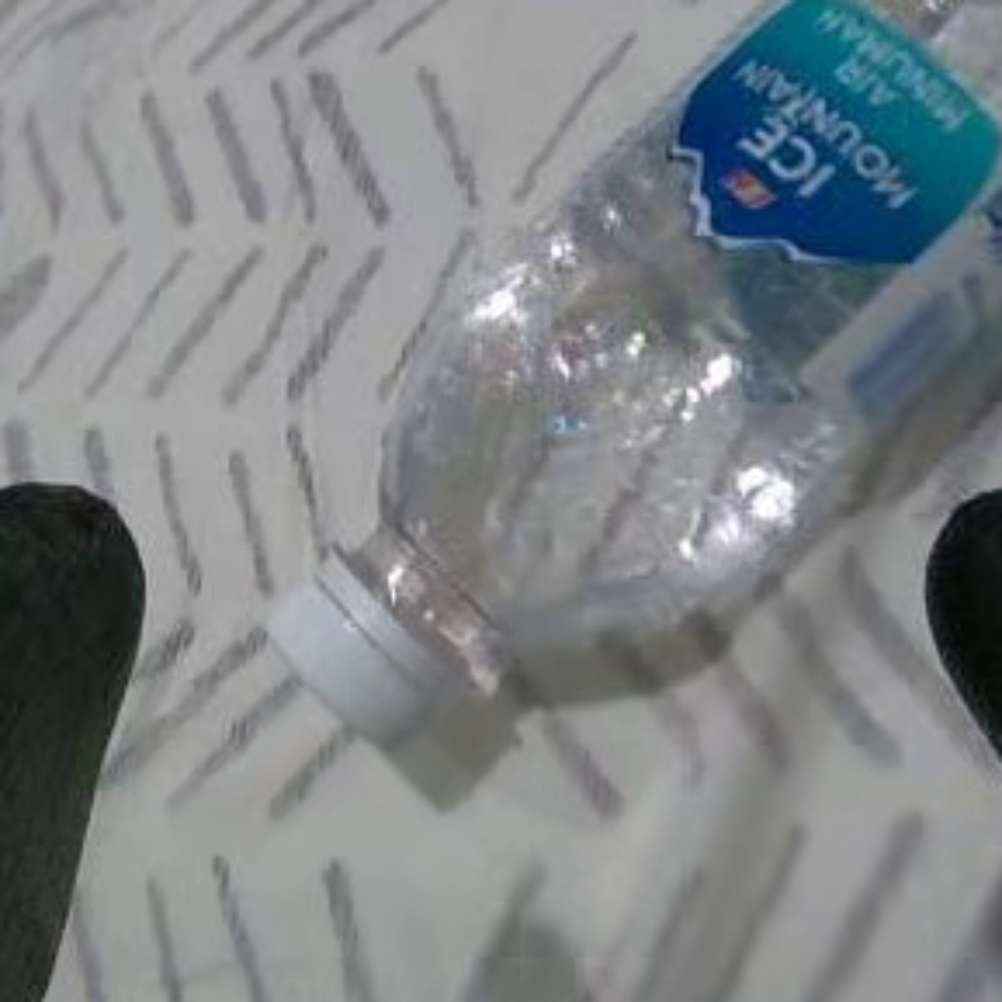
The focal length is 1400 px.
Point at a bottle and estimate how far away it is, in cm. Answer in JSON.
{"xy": [615, 334], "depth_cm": 20.7}
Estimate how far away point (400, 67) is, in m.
0.281
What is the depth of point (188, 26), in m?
0.305
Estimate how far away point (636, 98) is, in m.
0.260
